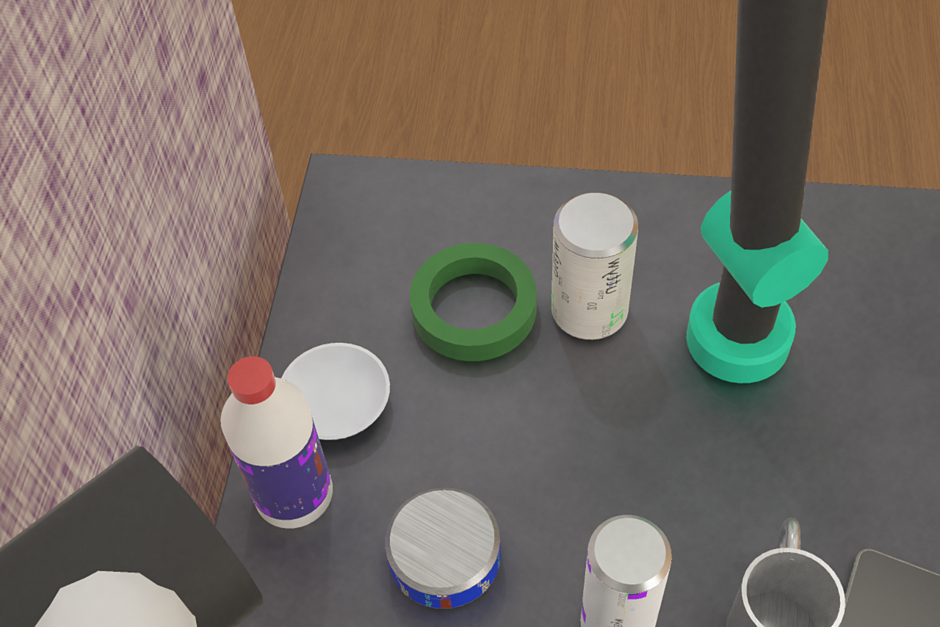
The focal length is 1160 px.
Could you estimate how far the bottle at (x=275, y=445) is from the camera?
801 mm
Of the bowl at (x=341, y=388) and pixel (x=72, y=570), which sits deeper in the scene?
the bowl at (x=341, y=388)
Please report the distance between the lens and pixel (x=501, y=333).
969 mm
